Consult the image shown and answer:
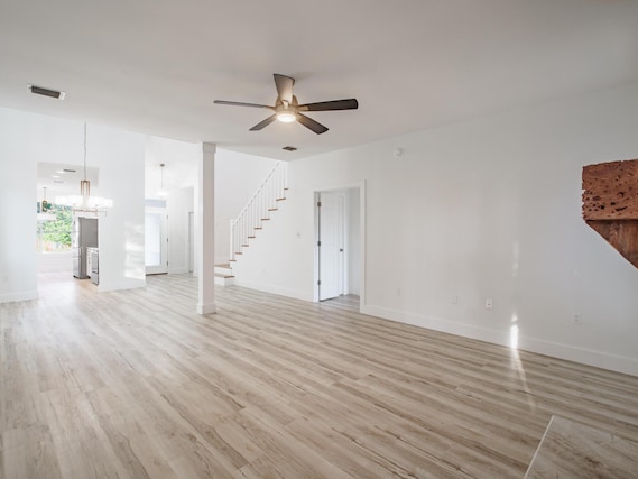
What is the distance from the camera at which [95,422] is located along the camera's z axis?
241 cm

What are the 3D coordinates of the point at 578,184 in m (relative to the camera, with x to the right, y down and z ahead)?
(2.79, -0.59, 3.58)

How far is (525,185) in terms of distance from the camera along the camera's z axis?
155 inches

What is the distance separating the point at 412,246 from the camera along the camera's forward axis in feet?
16.4

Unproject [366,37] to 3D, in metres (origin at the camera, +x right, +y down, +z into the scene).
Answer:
(0.36, -1.53, 2.48)

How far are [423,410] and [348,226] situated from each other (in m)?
5.02

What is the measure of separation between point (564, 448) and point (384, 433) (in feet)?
3.45

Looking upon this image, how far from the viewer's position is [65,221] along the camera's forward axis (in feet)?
38.1

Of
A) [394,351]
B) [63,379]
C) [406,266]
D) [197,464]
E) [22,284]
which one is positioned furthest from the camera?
[22,284]

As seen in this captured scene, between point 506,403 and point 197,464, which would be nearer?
point 197,464

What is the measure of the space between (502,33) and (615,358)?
10.9ft

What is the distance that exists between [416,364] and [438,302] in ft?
4.66

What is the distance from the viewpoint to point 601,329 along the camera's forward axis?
11.3 ft

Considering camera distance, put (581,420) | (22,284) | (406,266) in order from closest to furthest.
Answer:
(581,420)
(406,266)
(22,284)

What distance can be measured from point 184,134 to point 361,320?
400 cm

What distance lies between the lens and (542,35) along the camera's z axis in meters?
2.47

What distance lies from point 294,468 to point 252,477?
250 mm

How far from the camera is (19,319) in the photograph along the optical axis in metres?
5.12

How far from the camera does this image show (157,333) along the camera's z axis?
14.7ft

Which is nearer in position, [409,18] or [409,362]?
[409,18]

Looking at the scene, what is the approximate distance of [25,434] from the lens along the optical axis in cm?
225

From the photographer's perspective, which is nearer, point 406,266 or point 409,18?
point 409,18

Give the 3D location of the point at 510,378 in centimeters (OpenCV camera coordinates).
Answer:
(186, 135, 320)
